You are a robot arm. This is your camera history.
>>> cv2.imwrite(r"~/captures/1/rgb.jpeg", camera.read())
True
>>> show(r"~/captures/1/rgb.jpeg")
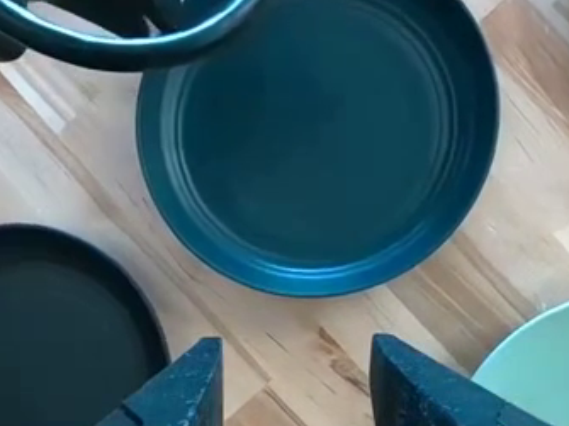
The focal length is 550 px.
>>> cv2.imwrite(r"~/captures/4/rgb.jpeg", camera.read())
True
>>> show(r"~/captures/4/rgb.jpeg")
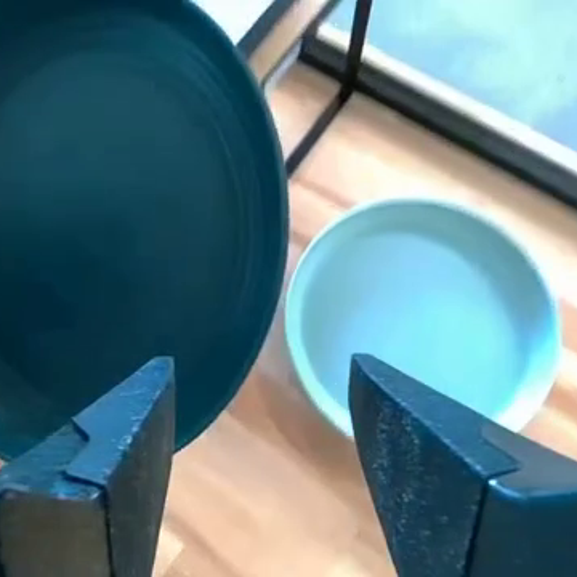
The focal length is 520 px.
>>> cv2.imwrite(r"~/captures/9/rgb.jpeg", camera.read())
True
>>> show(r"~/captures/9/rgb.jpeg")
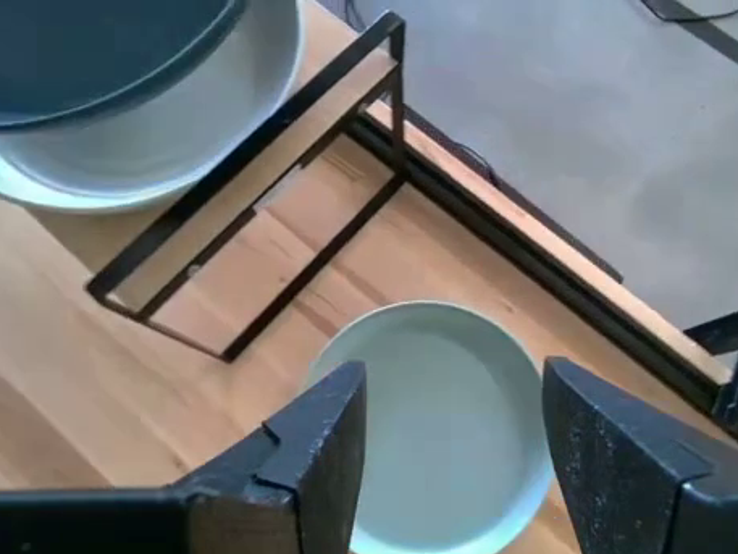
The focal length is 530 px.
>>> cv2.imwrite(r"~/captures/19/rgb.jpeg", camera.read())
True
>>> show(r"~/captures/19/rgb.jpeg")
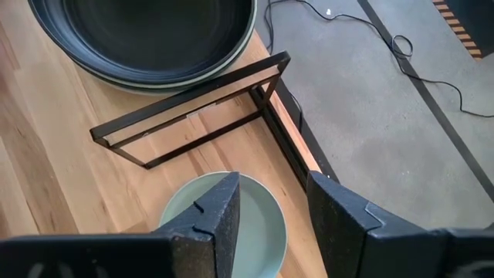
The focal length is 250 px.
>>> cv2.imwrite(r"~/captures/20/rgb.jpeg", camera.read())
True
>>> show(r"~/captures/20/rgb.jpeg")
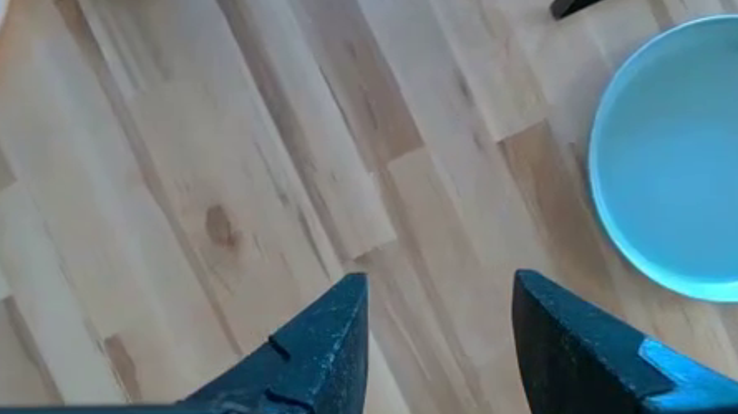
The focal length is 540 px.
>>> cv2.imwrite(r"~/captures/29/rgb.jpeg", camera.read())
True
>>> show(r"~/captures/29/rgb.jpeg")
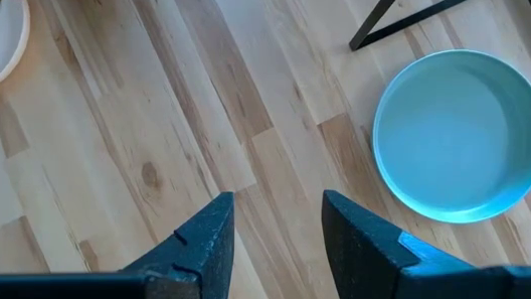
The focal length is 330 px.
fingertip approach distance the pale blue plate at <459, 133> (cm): 25.7
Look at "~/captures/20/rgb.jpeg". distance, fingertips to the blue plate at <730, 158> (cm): 34.3
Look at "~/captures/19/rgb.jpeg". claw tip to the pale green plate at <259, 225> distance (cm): 30.5
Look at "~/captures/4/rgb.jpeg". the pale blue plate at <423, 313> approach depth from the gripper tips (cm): 25.7
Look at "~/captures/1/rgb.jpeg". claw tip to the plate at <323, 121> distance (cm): 24.1
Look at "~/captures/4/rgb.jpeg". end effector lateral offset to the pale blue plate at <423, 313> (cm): 14.2 right
